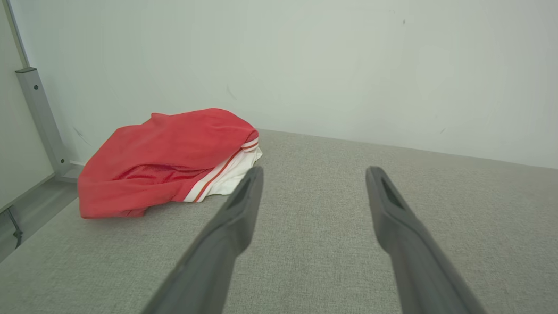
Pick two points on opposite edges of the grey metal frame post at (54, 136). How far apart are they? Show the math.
Real size ≈ 32.3 cm
Edge pixels: (27, 67), (72, 181)
Size in pixels = √((72 − 27)² + (181 − 67)²) = 123 px
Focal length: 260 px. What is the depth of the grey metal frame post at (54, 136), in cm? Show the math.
Distance = focal length × real size ÷ size in pixels = 260 × 32.3 ÷ 123 = 68.3 cm
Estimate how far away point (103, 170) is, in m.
0.290
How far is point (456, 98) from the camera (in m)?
0.632
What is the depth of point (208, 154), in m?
0.323
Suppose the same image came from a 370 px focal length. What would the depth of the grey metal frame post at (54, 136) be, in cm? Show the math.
Distance = focal length × real size ÷ size in pixels = 370 × 32.3 ÷ 123 = 97.2 cm
